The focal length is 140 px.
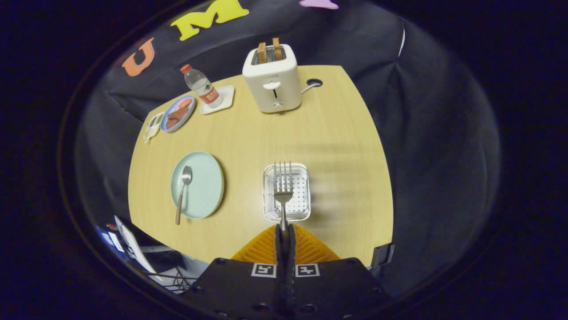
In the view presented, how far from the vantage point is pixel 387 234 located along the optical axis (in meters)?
0.238

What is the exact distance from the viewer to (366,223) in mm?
259

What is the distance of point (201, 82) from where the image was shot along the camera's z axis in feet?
0.981

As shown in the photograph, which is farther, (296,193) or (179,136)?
(179,136)

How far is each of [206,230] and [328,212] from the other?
31.7cm

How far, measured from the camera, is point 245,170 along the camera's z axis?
0.340 meters

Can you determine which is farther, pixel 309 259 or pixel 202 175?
pixel 202 175

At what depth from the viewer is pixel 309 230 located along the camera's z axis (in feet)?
0.891

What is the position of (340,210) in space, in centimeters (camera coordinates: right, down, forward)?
(11.3, 12.0, 28.0)

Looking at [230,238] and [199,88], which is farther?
[199,88]

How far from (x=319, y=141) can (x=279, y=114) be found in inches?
5.72

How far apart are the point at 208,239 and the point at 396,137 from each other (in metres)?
0.888

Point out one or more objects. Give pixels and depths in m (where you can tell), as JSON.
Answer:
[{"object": "wire cutlery holder", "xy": [301, 194]}, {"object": "table", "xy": [337, 133], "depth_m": 0.351}]

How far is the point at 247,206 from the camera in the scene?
0.309m

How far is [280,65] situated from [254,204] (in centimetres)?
35.9

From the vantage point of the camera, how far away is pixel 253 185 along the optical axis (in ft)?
1.068

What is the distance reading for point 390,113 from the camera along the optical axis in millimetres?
576

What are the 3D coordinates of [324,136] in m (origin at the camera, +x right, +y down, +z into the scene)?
(0.091, -0.076, 0.351)
